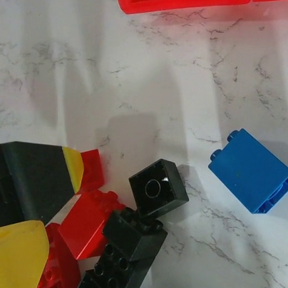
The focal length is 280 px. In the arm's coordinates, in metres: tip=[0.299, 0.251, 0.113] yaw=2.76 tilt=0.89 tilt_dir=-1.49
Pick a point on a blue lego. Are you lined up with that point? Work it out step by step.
Blue lego: at (255, 170)
Going straight down, the gripper lands at: (261, 233)
Error right in the image ≈ 0.007 m (measured parallel to the ground, though from here the point appears left of the landing spot)
Error up in the image ≈ 0.034 m
Image right, in the arm's axes = (cos(yaw), sin(yaw)) = (cos(2.76), sin(2.76)) = (-0.928, 0.372)
Image up, in the arm's axes = (-sin(yaw), cos(yaw)) = (-0.372, -0.928)
Move = error right × image right + error up × image up = 0.007 × (-0.928, 0.372) + 0.034 × (-0.372, -0.928) = (-0.019, -0.029) m
Target = tip + move = (0.299, 0.251) + (-0.019, -0.029) = (0.280, 0.222) m
Length of the move = √((-0.019)² + (-0.029)²) = 0.035 m
Lined up (within 0.02 m)? 0.035 ≥ 0.02, so no
